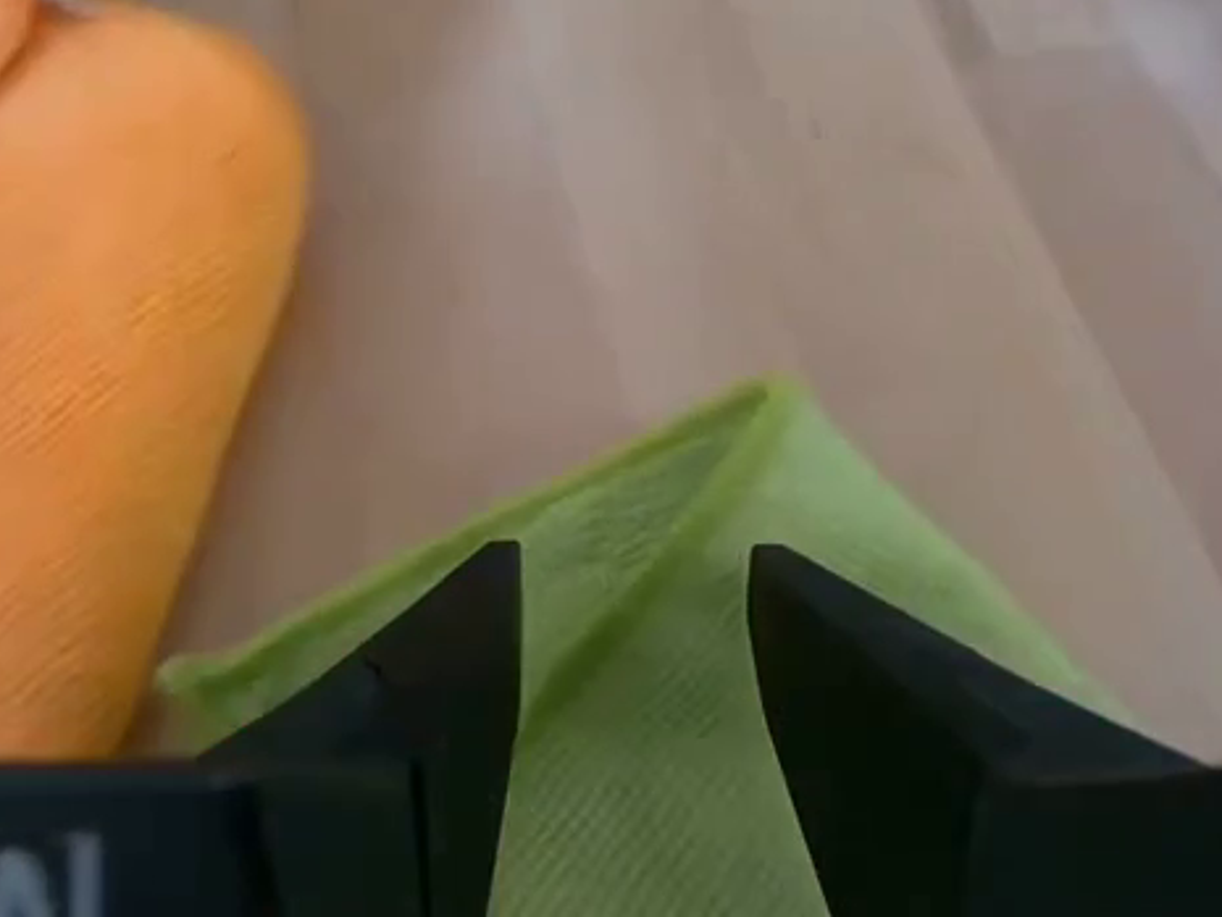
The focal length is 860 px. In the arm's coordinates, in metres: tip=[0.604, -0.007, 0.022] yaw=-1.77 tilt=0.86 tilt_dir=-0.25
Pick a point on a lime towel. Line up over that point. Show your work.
Lime towel: pixel (653, 658)
Spot straight below the gripper: (633, 627)
Gap right in the image ≈ 0.004 m
Gap up in the image ≈ -0.004 m
Image right, in the arm's axes = (cos(yaw), sin(yaw)) = (cos(-1.77), sin(-1.77)) = (-0.198, -0.980)
Image up, in the arm's axes = (-sin(yaw), cos(yaw)) = (0.980, -0.198)
Move = gap right * image right + gap up * image up = 0.004 * (-0.198, -0.980) + (-0.004) * (0.980, -0.198) = (-0.005, -0.003) m
Target = tip + move = (0.604, -0.007) + (-0.005, -0.003) = (0.599, -0.010) m
Length of the move = sqrt((-0.005)^2 + (-0.003)^2) = 0.006 m
Lined up before moving (within 0.02 m)? 0.006 < 0.02, so yes
